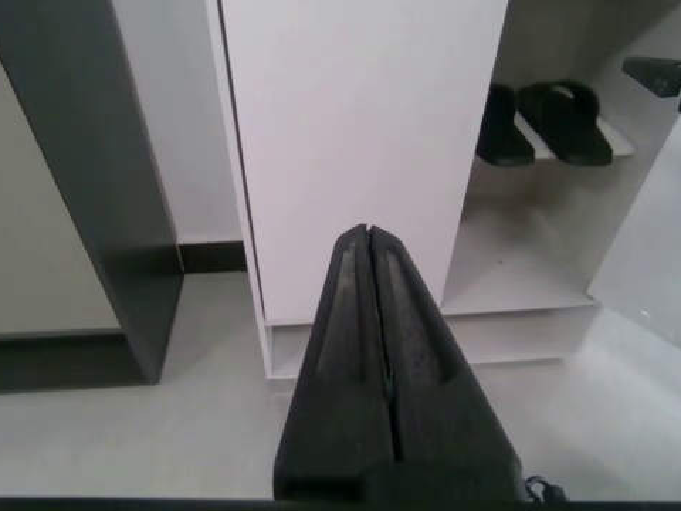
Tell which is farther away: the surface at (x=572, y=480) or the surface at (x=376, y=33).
the surface at (x=572, y=480)

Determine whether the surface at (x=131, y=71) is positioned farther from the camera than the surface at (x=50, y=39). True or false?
true

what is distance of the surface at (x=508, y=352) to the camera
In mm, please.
roughly 654 mm

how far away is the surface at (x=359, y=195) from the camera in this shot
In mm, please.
roughly 450 mm

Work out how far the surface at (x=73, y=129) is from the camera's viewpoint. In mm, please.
roughly 430 mm

